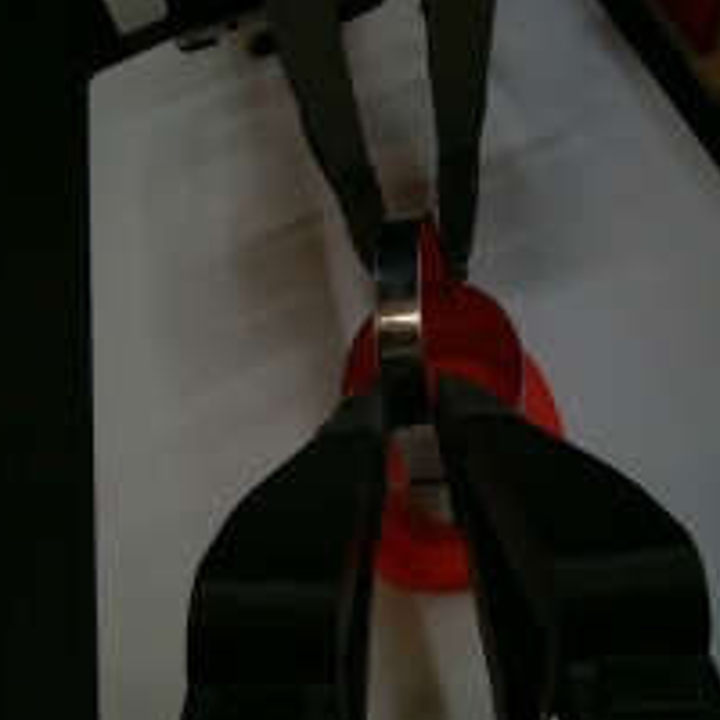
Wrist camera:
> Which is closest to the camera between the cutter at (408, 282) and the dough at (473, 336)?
cutter
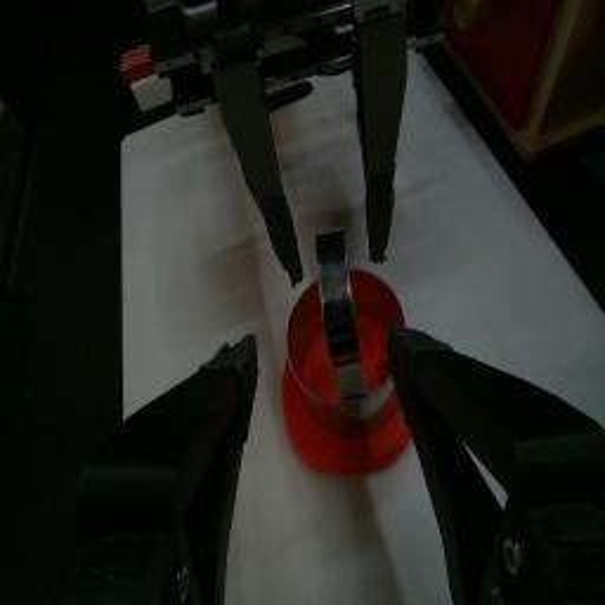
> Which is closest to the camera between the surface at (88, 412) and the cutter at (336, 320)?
cutter at (336, 320)
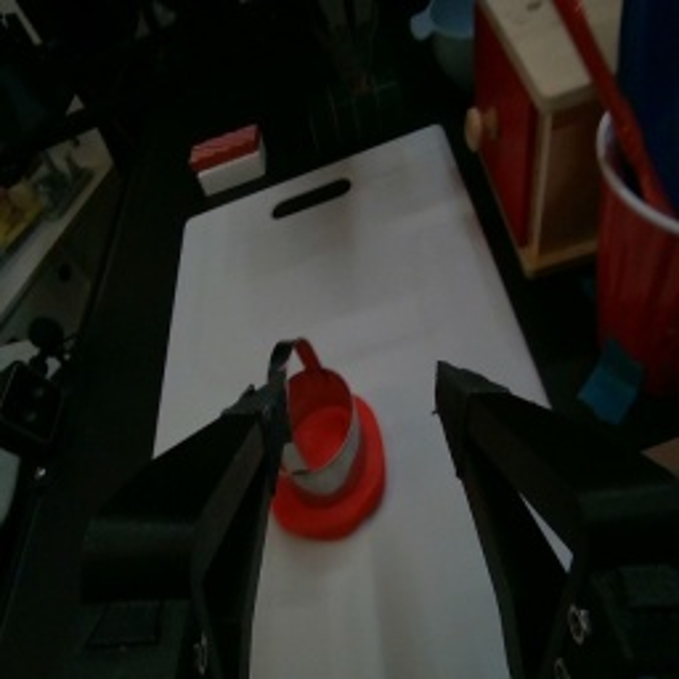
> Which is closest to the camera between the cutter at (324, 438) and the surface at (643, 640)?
surface at (643, 640)
